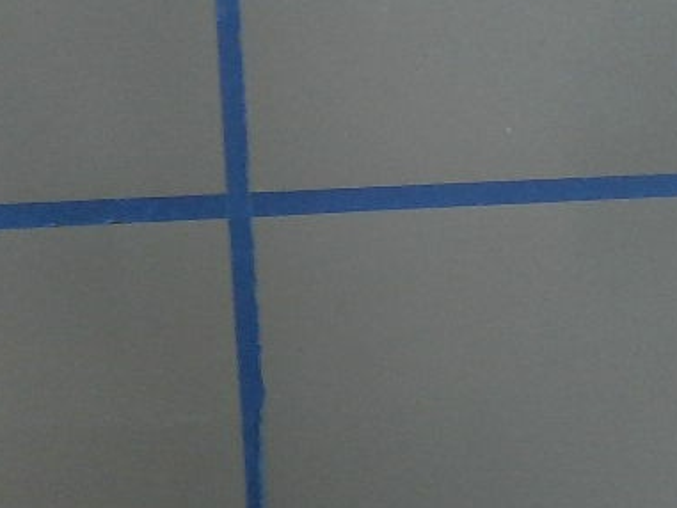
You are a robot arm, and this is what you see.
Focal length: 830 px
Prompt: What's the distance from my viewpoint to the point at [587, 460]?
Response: About 0.334 metres.

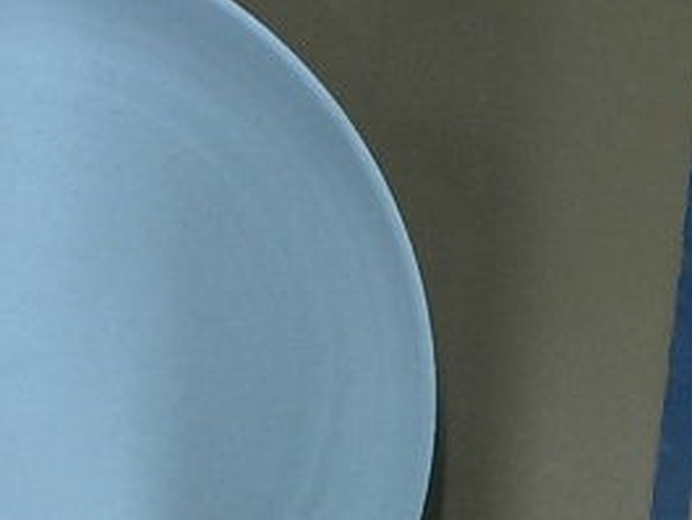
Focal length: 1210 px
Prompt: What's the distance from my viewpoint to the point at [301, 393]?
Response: About 0.320 metres.

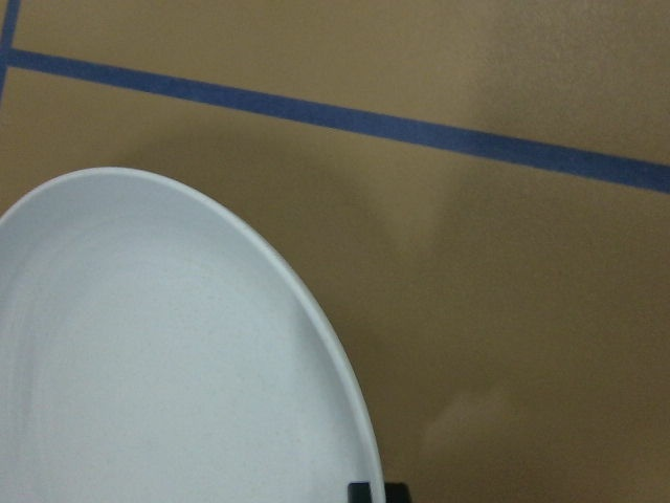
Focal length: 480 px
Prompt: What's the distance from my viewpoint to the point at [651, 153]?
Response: About 0.178 metres.

